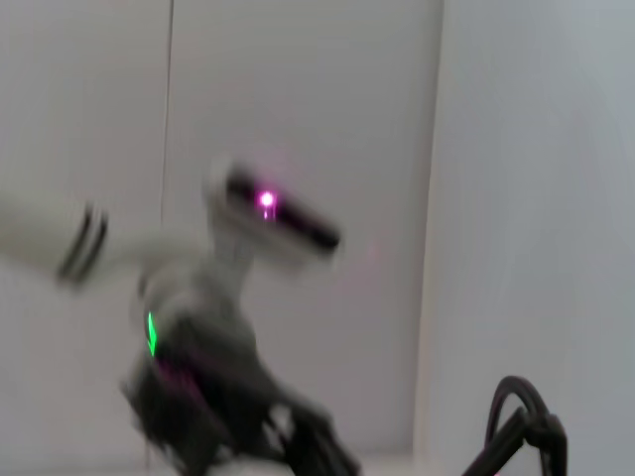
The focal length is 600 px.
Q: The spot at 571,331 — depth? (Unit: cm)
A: 60.0 centimeters
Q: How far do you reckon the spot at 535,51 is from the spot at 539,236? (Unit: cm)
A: 20.7 centimeters
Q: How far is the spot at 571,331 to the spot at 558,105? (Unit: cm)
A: 23.4 centimeters
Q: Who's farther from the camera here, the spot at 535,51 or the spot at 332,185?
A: the spot at 332,185
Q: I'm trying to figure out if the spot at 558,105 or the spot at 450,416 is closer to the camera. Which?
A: the spot at 558,105
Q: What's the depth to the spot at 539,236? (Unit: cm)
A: 65.3 centimeters
